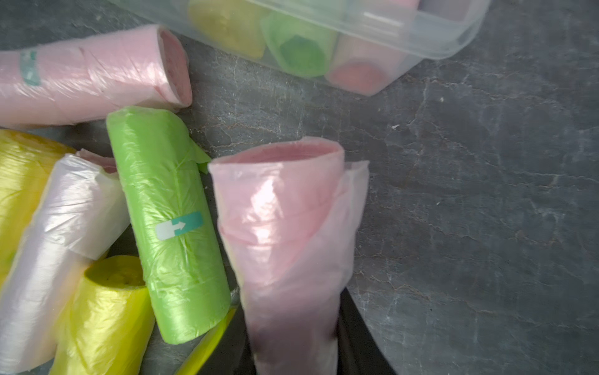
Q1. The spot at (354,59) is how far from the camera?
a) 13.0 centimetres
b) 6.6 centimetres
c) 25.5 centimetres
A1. a

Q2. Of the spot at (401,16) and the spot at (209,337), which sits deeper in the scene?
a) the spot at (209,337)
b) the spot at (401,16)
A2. a

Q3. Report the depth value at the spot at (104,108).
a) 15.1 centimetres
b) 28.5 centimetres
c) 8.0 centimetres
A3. a

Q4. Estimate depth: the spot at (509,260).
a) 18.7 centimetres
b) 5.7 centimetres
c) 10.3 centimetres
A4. a

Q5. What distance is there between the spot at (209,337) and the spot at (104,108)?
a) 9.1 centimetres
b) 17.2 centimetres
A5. b

